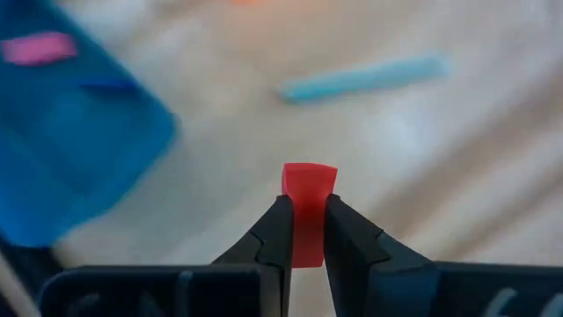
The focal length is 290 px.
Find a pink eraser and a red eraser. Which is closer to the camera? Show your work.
Pink eraser: pixel (39, 47), depth ≈ 23.3 cm
Red eraser: pixel (307, 211), depth ≈ 9.9 cm
Compare the depths: 9.9 < 23.3
Closer to the camera: red eraser
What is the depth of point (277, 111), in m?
0.235
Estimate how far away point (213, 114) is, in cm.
23.4
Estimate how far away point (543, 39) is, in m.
0.237
